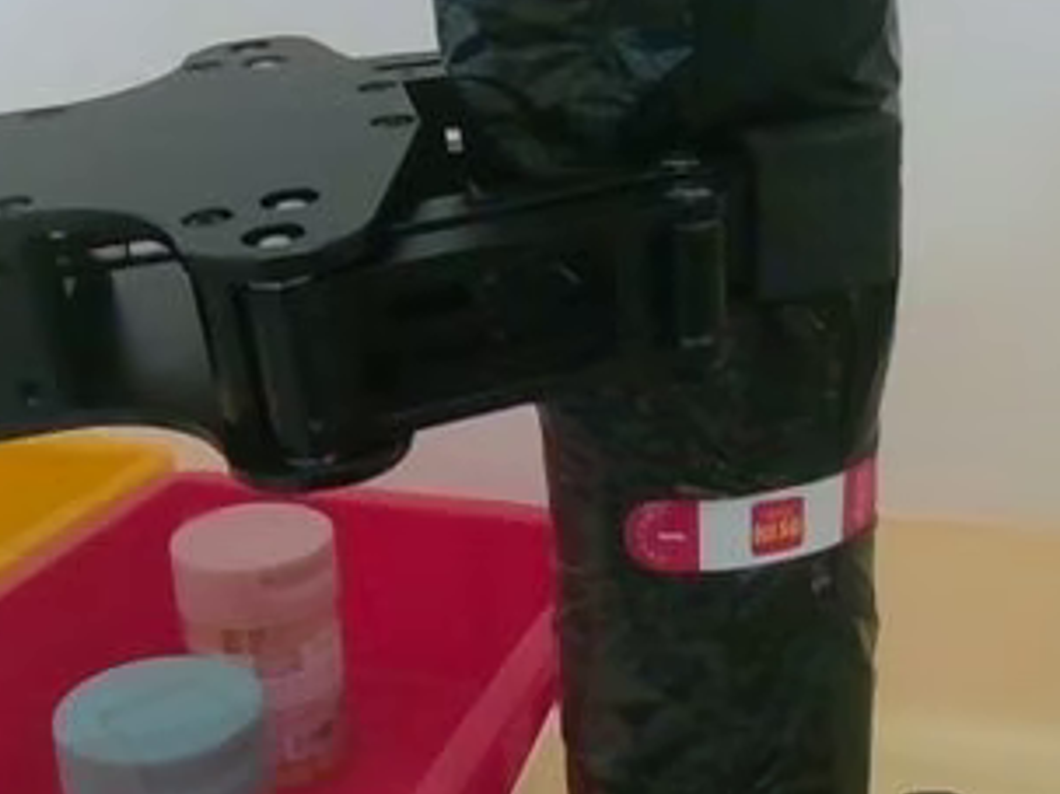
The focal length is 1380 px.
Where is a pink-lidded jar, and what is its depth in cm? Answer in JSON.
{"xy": [264, 631], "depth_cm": 40.5}
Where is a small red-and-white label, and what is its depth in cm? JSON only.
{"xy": [760, 526], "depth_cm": 16.8}
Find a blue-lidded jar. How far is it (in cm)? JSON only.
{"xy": [159, 785], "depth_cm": 30.7}
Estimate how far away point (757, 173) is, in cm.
14.5
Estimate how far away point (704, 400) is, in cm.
15.9
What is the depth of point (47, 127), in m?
0.164
